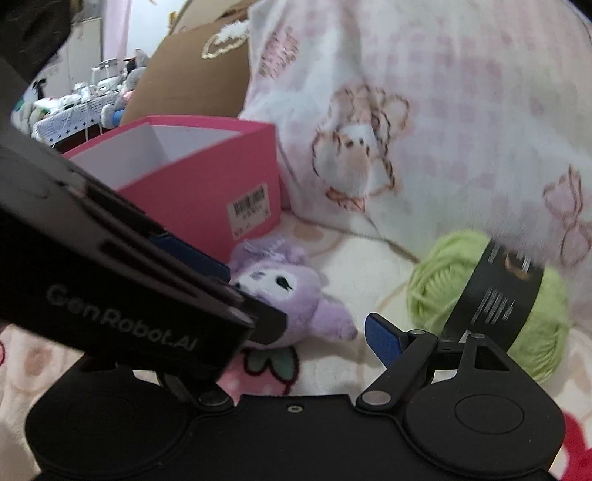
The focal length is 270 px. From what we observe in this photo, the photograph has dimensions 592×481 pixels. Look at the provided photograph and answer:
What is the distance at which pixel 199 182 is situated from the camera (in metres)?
0.189

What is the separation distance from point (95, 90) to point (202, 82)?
124.5 centimetres

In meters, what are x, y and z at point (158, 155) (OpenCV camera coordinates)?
(-0.227, -0.169, 0.400)

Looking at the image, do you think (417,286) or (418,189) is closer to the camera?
(417,286)

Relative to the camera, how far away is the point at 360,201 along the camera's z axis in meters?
0.246

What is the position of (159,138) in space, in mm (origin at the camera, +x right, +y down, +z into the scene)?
(-211, -184, 368)

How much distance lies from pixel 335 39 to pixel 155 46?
1.300 m

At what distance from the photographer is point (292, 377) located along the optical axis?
0.519 ft

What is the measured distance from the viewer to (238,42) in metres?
0.375

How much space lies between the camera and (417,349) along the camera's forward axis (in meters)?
0.082

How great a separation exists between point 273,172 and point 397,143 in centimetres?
11.8

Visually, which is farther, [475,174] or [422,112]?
[422,112]

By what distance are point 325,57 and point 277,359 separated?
0.979ft

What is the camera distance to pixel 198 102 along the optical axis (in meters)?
0.463

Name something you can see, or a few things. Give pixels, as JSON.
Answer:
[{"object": "glossy black paper band", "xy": [492, 300]}]

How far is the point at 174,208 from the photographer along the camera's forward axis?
0.181 meters

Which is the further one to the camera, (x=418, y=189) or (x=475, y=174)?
(x=418, y=189)

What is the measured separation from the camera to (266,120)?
282 millimetres
